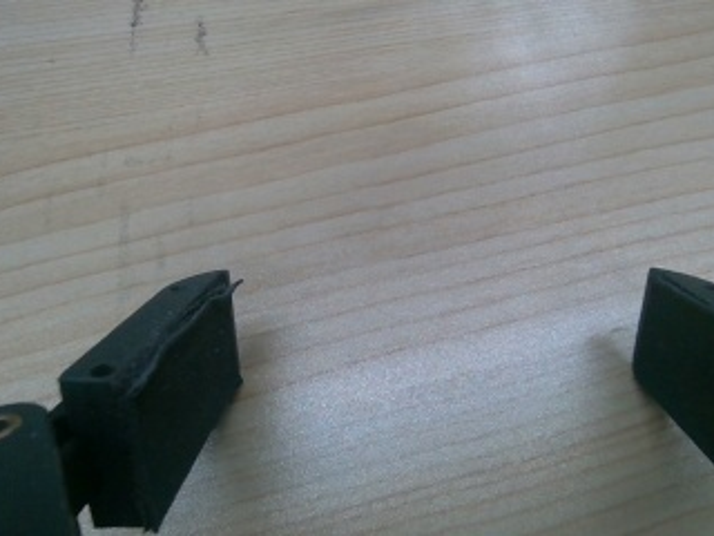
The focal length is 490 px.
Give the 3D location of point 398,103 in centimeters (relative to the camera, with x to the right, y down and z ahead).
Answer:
(1.2, -4.7, 14.0)

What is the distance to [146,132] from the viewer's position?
0.139 metres

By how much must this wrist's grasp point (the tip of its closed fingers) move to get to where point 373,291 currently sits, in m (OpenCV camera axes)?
(-0.012, -0.002, 0.002)

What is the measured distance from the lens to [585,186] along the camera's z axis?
125 millimetres

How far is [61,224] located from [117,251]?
0.71 inches

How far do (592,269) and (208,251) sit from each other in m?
0.094

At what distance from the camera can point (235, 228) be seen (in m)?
0.124

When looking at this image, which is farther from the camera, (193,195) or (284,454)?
(193,195)

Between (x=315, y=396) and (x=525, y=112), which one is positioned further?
(x=525, y=112)

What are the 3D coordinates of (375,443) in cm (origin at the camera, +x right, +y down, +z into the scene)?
(0.4, 3.6, 10.0)

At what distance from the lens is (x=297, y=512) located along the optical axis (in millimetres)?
95

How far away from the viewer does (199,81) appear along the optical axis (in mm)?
147

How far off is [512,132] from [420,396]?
78mm

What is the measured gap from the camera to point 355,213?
0.124 m

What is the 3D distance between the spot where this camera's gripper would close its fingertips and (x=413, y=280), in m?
0.006

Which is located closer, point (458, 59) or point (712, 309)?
point (712, 309)

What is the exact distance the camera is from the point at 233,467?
0.100 meters

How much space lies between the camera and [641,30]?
149mm

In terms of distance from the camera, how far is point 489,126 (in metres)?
0.135

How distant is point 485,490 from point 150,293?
0.086 m

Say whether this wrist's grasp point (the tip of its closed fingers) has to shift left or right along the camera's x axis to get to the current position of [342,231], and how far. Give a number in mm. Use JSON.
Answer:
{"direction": "left", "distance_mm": 20}

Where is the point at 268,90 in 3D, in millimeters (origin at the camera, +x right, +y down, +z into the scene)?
(-26, -52, 144)

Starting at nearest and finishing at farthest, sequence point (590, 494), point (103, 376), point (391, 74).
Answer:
point (103, 376) < point (590, 494) < point (391, 74)

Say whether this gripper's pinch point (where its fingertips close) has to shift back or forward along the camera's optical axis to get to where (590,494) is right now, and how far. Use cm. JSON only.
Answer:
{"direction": "back", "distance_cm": 1.9}

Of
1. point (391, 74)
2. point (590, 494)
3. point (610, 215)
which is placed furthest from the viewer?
point (391, 74)

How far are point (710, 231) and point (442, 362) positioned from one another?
0.078 metres

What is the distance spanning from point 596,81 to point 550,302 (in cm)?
7.5
